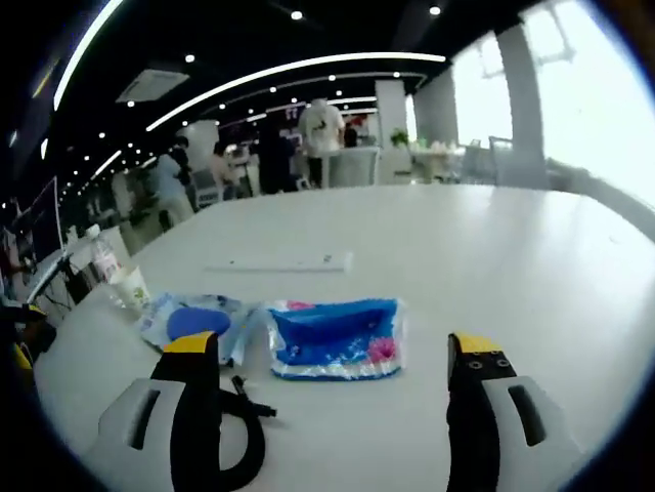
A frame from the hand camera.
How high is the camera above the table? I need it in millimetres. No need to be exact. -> 193 millimeters.
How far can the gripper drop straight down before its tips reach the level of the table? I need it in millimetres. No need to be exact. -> 87 millimeters.
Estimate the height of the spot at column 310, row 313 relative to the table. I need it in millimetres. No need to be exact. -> 40 millimeters.
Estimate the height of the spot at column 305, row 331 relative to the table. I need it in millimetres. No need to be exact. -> 26 millimeters.
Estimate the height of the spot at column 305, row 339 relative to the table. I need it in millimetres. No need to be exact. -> 16 millimeters.
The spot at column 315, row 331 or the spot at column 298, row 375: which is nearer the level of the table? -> The spot at column 298, row 375.
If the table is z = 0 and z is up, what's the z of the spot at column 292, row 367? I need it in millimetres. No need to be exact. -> 0 millimeters.
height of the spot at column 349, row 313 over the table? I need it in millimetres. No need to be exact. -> 41 millimeters.
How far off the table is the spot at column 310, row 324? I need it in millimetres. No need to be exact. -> 34 millimeters.
